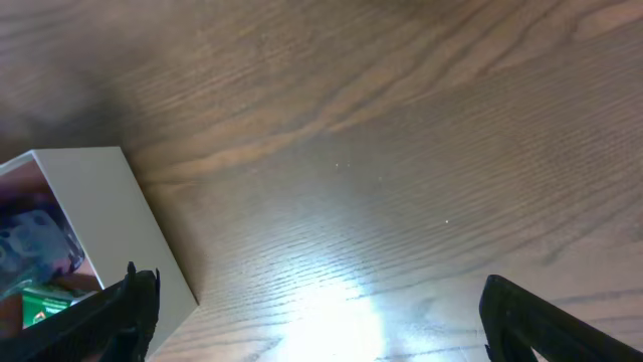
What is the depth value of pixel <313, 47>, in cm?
29.8 centimeters
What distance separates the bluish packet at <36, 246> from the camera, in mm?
309 millimeters
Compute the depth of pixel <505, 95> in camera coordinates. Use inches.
11.0 inches
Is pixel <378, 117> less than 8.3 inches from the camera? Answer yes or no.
no
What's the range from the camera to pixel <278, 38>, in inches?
11.8 inches
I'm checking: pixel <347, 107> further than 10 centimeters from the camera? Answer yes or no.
yes
